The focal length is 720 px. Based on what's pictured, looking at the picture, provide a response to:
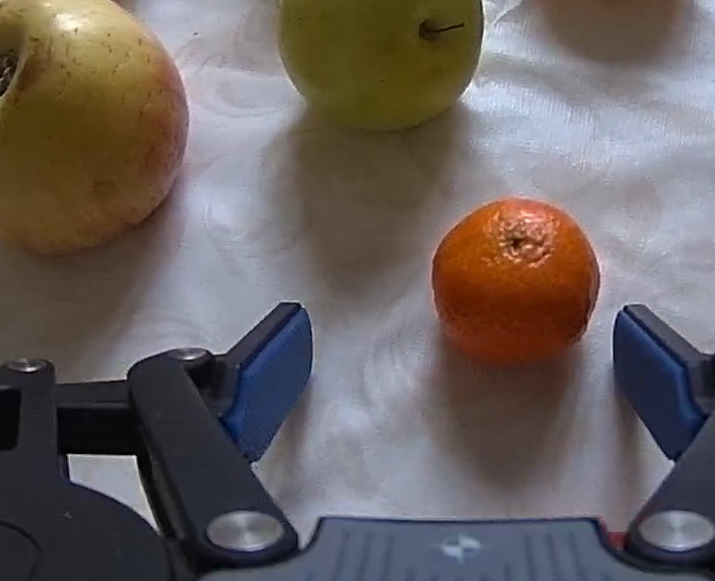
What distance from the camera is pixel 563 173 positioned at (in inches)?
7.09

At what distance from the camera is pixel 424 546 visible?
6.1cm

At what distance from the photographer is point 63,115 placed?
0.504 ft

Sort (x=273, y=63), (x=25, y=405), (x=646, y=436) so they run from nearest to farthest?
(x=25, y=405), (x=646, y=436), (x=273, y=63)

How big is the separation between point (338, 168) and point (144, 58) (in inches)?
2.29

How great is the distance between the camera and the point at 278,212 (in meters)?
0.189

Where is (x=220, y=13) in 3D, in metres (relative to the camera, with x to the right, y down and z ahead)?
(-0.047, -0.089, 0.228)

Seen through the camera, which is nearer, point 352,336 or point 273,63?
point 352,336

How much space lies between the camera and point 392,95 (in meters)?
0.170

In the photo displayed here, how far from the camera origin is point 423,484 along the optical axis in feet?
0.500

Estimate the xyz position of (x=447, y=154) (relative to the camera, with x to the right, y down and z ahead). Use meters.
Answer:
(0.023, -0.036, 0.189)

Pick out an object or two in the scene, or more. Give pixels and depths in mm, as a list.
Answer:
- green apple (382,28): 161 mm
- small mandarin (515,281): 142 mm

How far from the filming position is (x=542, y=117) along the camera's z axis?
189 millimetres

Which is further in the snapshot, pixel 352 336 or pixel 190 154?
pixel 190 154

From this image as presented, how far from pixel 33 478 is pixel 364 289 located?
0.376ft

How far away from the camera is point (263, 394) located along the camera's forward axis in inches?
4.69

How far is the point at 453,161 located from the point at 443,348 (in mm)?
52

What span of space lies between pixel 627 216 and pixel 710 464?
0.113m
